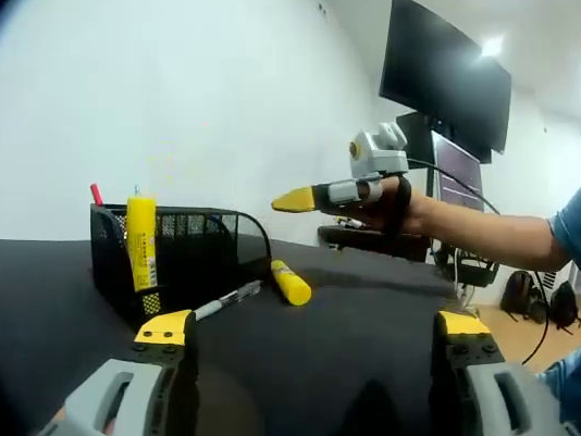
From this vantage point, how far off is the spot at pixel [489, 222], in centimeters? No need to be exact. 23 cm
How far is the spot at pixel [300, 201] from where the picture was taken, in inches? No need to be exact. 10 in
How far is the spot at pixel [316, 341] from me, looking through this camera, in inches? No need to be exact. 7 in
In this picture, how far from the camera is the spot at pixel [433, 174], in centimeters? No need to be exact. 88 cm
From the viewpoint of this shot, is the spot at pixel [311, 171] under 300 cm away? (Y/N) Y
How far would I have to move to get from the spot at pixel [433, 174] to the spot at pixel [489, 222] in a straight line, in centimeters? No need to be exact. 77 cm
